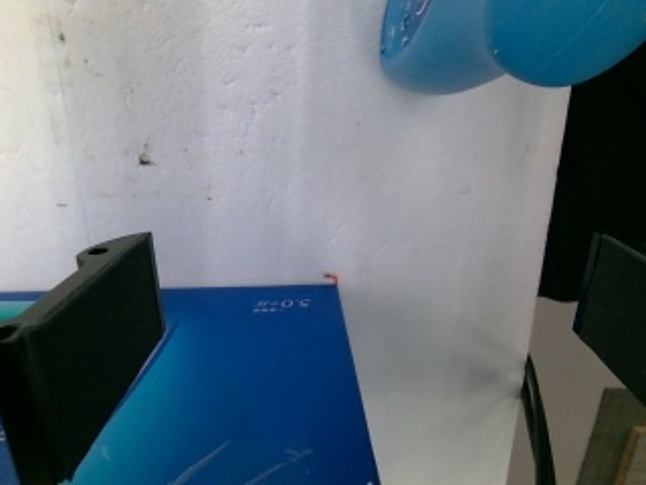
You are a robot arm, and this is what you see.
Operator: Which one is farther, camera-wise: the point located at (507, 39) or pixel (271, 134)?
Robot: Pixel (271, 134).
Operator: Tell me the distance from the viewpoint to the box located at (255, 395). Measure in inches. A rough figure will do.
Robot: 7 inches.
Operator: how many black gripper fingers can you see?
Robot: two
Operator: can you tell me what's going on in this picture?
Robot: a gripper with two black fingers is over a white, slightly pitted surface. a flat blue box-like item with pale printing sits at the lower left, and a rounded light blue object is partly in view at the top right. past the white surface's right edge there's a dark area and a black cable.
